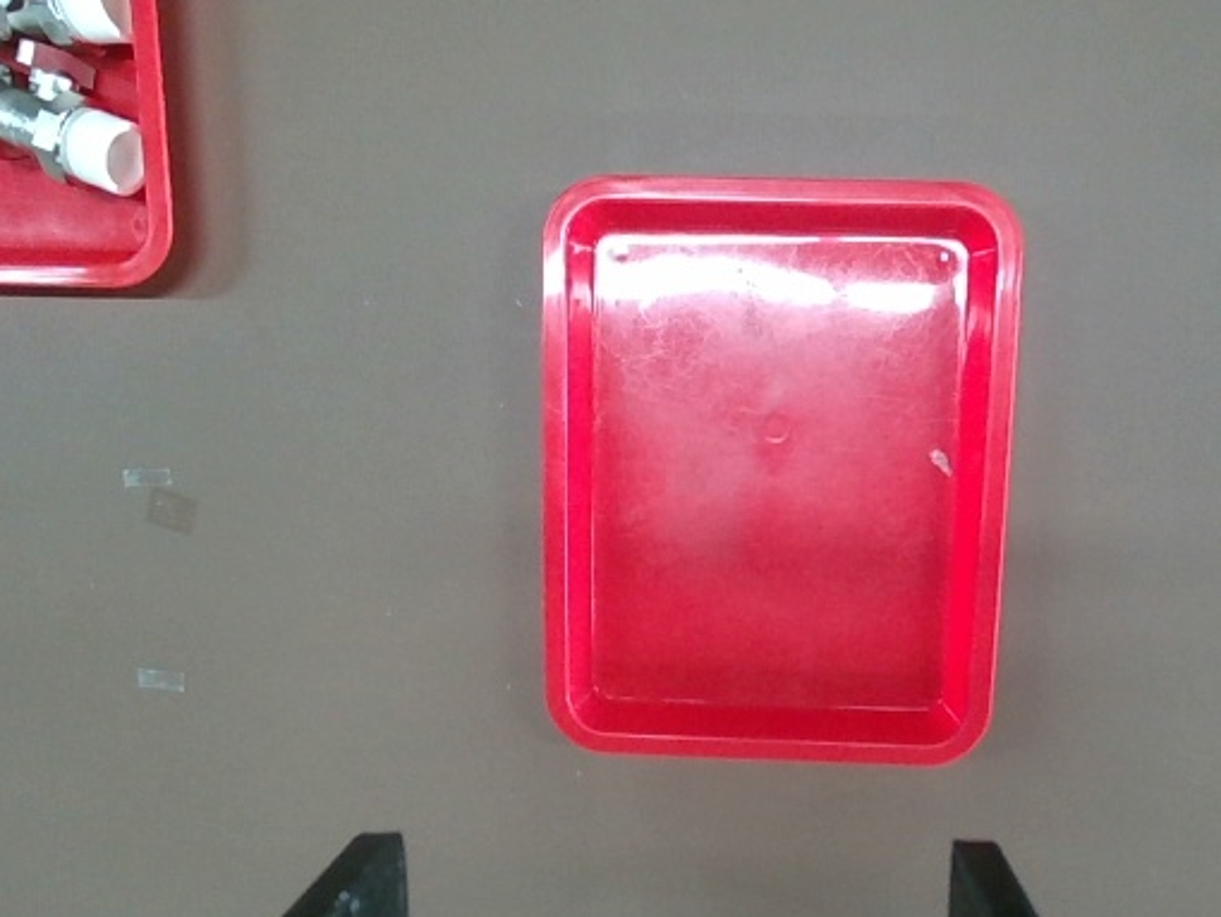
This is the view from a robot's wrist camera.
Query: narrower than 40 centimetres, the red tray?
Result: Yes
